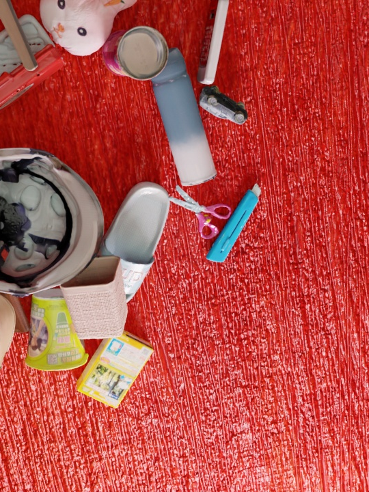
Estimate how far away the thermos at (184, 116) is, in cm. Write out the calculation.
Edges: (169, 48), (207, 180)
Real span across the view ≈ 22.6 cm
Apparent span = √((207 − 169)² + (180 − 48)²) = 137 px
Focal length ≈ 630 px
Distance from the camera = focal length × real span ÷ apparent span = 630 × 22.6 ÷ 137 = 103.9 cm
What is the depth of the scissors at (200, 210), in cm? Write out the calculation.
Edges: (175, 186), (230, 214)
Real span across the view ≈ 10.7 cm
Apparent span = √((230 − 175)² + (214 − 186)²) = 62 px
Distance from the camera = focal length × real span ÷ apparent span = 630 × 10.7 ÷ 62 = 108.7 cm
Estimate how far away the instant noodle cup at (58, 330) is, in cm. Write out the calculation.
Edges: (56, 288), (56, 370)
Real span across the view ≈ 14.3 cm
Apparent span = 370 − 288 = 82 px
Distance from the camera = focal length × real span ÷ apparent span = 630 × 14.3 ÷ 82 = 109.9 cm
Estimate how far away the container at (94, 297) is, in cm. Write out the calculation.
Edges: (97, 257), (97, 339)
Real span across the view ≈ 13.6 cm
Apparent span = 339 − 257 = 82 px
Distance from the camera = focal length × real span ÷ apparent span = 630 × 13.6 ÷ 82 = 104.5 cm
